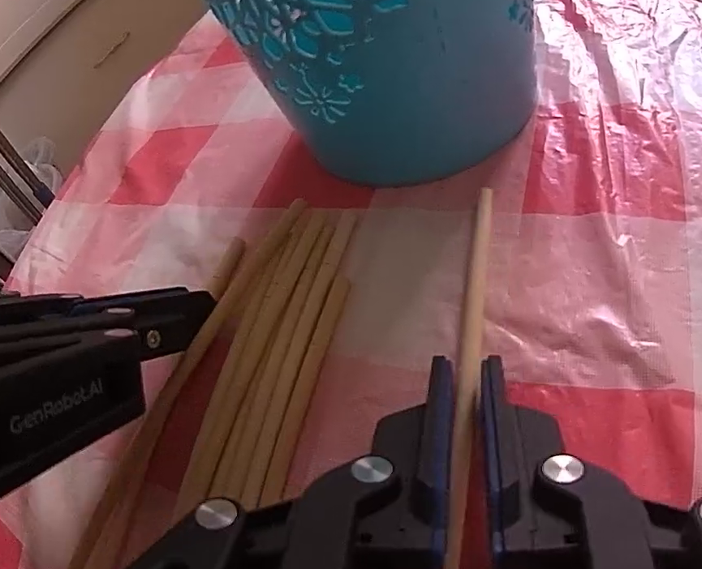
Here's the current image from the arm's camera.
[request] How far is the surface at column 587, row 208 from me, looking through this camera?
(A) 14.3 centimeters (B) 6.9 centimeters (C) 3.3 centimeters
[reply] A
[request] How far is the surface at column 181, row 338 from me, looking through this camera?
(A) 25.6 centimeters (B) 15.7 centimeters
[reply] B
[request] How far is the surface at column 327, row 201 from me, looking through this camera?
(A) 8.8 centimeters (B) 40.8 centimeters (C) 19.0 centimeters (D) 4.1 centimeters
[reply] C
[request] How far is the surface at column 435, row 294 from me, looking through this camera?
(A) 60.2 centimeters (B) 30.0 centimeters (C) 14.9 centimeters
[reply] C
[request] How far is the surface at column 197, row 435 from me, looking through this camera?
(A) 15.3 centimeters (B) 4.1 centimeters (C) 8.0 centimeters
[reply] A
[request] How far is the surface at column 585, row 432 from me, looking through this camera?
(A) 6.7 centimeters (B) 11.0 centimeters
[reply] B
